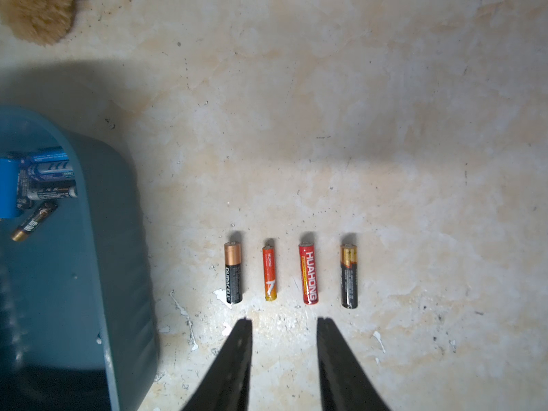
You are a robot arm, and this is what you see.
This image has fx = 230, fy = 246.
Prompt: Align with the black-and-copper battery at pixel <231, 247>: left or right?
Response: left

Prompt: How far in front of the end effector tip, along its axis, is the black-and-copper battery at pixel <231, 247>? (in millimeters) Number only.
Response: 96

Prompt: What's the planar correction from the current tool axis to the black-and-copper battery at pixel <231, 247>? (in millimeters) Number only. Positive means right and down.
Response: (-40, 31)

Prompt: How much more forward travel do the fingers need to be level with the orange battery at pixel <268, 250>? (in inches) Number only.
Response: 3.8

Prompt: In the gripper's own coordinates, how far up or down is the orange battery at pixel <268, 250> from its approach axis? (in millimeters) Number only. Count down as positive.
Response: 34

